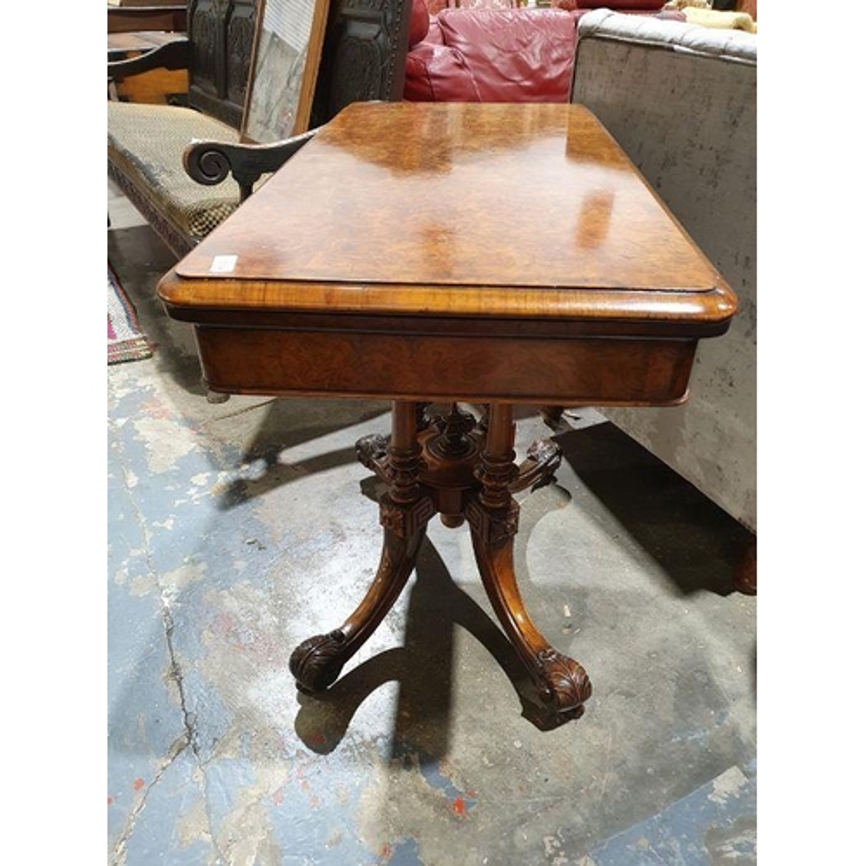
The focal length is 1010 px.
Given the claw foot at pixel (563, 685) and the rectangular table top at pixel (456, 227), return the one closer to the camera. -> The rectangular table top.
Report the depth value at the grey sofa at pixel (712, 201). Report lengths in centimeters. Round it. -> About 131 centimeters.
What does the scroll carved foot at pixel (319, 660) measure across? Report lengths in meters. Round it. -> About 0.06 meters.
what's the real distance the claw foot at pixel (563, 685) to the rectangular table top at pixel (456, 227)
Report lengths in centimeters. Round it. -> About 57 centimeters.
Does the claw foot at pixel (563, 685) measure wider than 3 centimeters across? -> Yes.
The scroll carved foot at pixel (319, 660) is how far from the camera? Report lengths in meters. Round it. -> About 1.25 meters.
